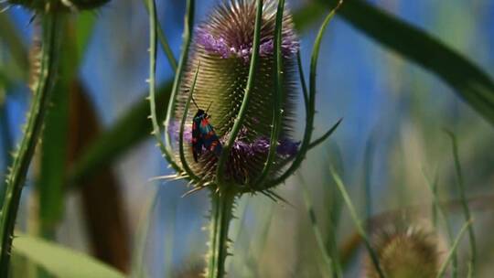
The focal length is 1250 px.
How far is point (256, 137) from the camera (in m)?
0.413
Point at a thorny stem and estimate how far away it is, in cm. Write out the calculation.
Location: (183, 127)
Opposite edges: (187, 174), (199, 63)
Size in the image = √((199 - 187)² + (174 - 63)²) = 112 px
Physical size ≈ 3.6 cm
Distance = focal length × physical size / size in the image = 1250 × 3.6 / 112 = 40.2 cm
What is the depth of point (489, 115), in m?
0.542
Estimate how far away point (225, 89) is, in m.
0.419
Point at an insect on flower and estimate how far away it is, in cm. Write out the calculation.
Location: (203, 133)
Opposite edges: (192, 98), (207, 149)
Size in the image = √((207 - 192)² + (149 - 98)²) = 53 px
Physical size ≈ 1.7 cm
Distance = focal length × physical size / size in the image = 1250 × 1.7 / 53 = 40.1 cm
